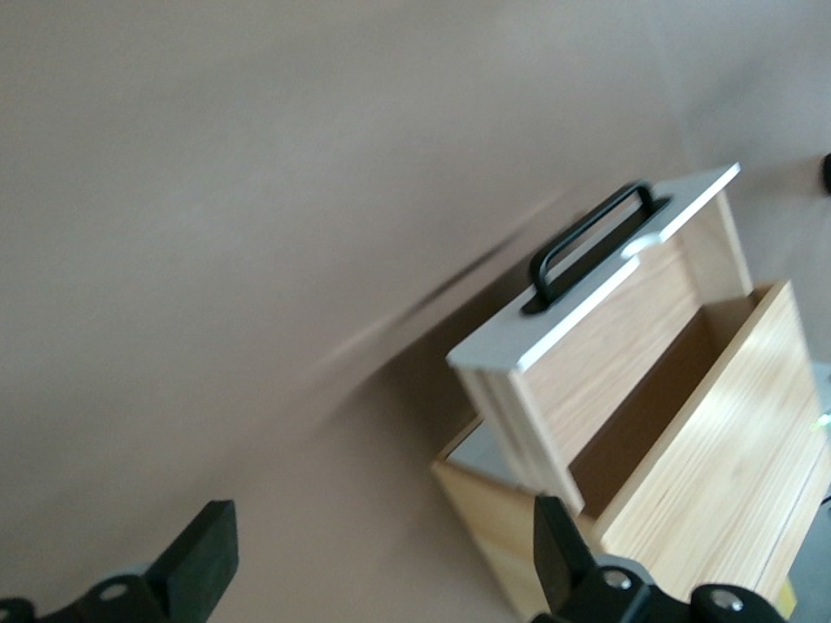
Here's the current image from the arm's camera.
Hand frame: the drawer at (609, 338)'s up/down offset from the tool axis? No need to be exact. Nudge it 15 mm up.
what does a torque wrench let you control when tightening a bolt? how much torque is applied
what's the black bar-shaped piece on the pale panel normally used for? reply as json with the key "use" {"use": "gripping it to pull or push something open or shut"}
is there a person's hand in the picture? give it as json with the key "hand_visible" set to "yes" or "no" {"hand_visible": "no"}
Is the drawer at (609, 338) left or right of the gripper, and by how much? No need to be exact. Looks like 189 mm to the right.
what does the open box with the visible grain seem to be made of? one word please wood
